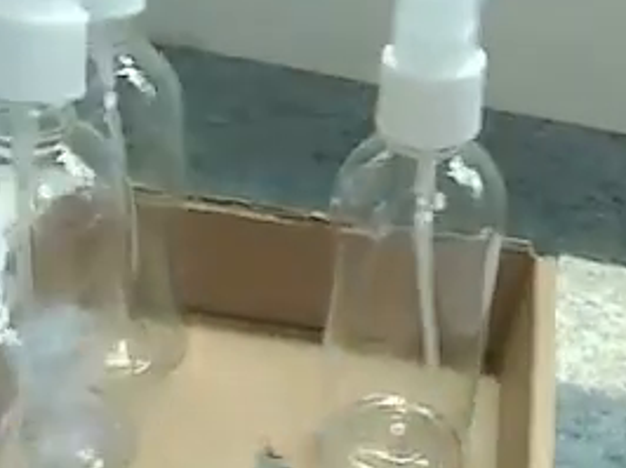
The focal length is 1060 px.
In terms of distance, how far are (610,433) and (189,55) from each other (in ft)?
0.90

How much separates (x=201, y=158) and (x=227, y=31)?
0.09 metres

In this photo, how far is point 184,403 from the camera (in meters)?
0.30

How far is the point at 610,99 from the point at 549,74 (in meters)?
0.03

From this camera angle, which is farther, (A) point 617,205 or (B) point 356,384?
(A) point 617,205

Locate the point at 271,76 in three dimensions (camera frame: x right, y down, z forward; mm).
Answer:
(-18, -70, 479)

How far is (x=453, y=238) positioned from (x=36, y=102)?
92 millimetres

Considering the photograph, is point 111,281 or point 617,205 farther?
point 617,205

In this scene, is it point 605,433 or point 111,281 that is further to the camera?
point 605,433

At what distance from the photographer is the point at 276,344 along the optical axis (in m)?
0.33

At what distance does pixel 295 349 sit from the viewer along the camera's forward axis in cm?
32.3

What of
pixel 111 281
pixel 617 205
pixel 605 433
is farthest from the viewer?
pixel 617 205

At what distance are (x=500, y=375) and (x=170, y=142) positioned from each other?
119mm

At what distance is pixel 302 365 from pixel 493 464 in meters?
0.07

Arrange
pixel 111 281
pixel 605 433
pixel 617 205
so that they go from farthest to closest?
pixel 617 205 → pixel 605 433 → pixel 111 281

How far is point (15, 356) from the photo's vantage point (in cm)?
19.8

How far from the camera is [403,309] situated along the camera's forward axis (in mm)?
245

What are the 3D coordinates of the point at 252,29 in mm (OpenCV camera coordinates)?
(-26, -91, 483)

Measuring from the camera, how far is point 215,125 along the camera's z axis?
1.442 ft

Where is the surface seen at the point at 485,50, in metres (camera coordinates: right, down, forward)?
(0.074, -0.079, 0.455)

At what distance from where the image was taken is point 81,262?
9.61 inches

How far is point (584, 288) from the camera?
363mm

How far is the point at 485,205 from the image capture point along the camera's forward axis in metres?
0.24
